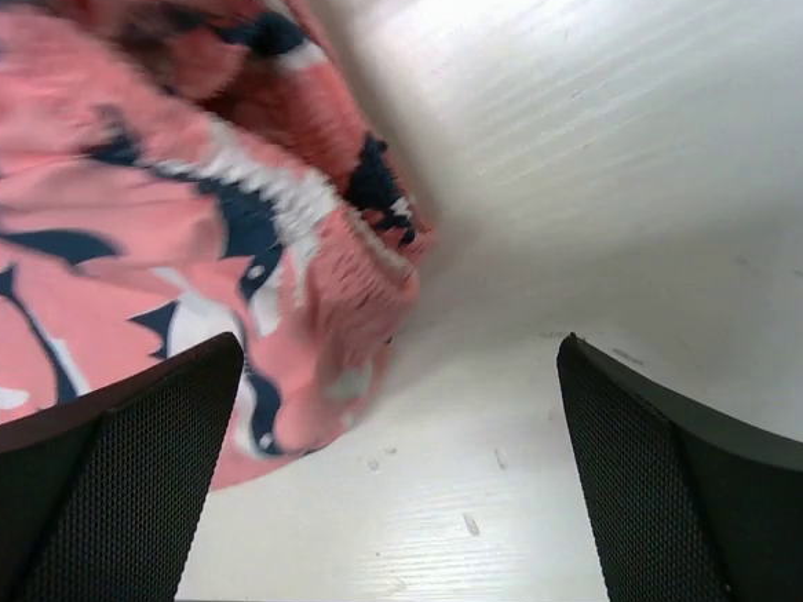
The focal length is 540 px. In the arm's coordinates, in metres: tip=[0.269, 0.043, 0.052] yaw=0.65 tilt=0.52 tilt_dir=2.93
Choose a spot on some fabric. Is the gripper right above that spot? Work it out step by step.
Fabric: at (189, 181)
Where the gripper would land: (448, 272)
Offset right in the image ≈ -0.058 m
Offset up in the image ≈ 0.041 m
Image right, in the arm's axes = (cos(yaw), sin(yaw)) = (cos(0.65), sin(0.65)) = (0.796, 0.605)
Image up, in the arm's axes = (-sin(yaw), cos(yaw)) = (-0.605, 0.796)
Move = offset right × image right + offset up × image up = -0.058 × (0.796, 0.605) + 0.041 × (-0.605, 0.796) = (-0.071, -0.002) m
Goal = tip + move = (0.269, 0.043) + (-0.071, -0.002) = (0.198, 0.041) m
Length of the move = √((-0.071)² + (-0.002)²) = 0.071 m
Lined up (within 0.02 m)? 0.071 ≥ 0.02, so no
